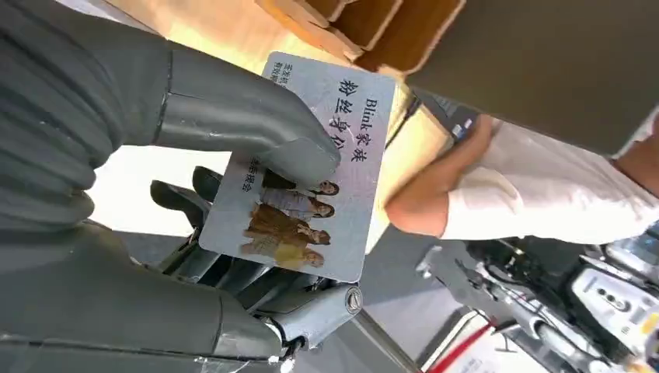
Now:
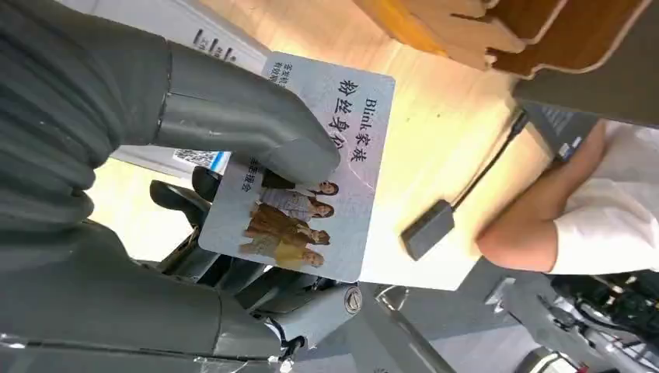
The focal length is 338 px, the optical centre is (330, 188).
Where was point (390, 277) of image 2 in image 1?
hidden
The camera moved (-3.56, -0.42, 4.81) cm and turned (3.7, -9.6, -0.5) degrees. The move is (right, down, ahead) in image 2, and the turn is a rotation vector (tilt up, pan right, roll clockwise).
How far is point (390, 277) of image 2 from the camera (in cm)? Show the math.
Match in image 1: hidden, so can't triangulate
Estimated depth ≈ 46.2 cm
